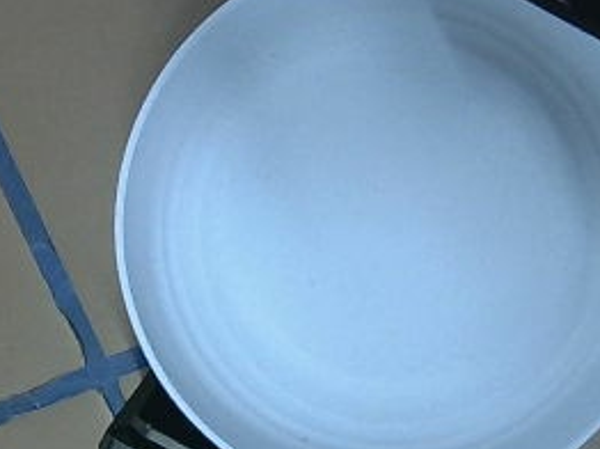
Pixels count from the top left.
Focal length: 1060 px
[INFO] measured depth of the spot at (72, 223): 17 inches
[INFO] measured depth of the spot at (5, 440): 18 inches
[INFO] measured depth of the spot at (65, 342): 17 inches
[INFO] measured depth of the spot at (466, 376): 16 inches
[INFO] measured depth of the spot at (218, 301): 15 inches
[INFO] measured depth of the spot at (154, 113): 15 inches
